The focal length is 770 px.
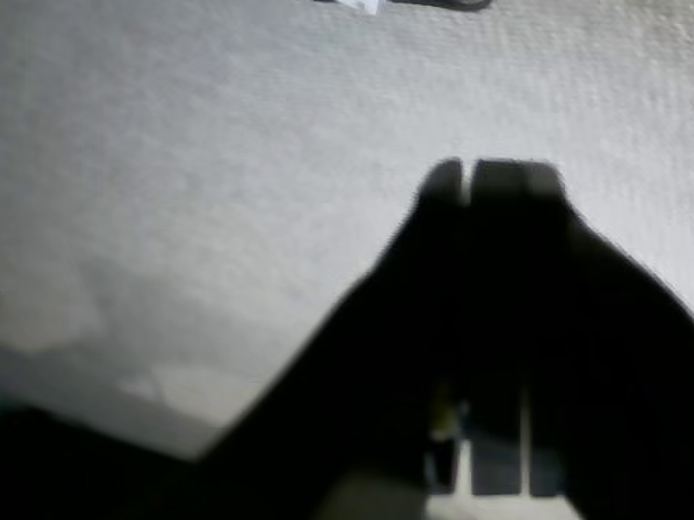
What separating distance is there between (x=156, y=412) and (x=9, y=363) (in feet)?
1.024

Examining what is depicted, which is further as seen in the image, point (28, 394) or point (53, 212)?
point (28, 394)

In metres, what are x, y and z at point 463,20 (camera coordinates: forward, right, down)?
(0.686, 0.106, -0.216)

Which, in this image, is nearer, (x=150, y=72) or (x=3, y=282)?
(x=150, y=72)

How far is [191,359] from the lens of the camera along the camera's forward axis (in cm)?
143.5

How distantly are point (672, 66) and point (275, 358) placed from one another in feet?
2.816

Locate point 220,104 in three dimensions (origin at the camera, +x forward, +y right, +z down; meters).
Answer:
(0.895, -0.131, -0.172)

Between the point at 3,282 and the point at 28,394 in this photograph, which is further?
the point at 28,394

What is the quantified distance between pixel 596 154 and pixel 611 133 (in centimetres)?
3.2

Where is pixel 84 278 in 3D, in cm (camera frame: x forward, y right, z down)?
(133.2, -39.9, 2.9)

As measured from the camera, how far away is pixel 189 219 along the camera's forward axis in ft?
3.591

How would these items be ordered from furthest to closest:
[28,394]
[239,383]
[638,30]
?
1. [28,394]
2. [239,383]
3. [638,30]

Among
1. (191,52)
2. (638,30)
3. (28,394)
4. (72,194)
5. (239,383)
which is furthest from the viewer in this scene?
(28,394)

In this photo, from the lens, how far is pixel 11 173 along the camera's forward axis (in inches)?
45.82

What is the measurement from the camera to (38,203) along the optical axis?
1199 millimetres

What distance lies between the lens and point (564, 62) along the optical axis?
2.215ft

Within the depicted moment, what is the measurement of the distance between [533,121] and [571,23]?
11.9cm

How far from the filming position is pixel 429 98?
2.527ft

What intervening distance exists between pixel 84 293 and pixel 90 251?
144mm

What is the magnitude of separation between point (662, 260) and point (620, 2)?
12.68 inches

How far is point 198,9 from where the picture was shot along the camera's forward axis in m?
0.799

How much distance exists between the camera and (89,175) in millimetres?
1102

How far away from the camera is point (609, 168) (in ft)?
2.445
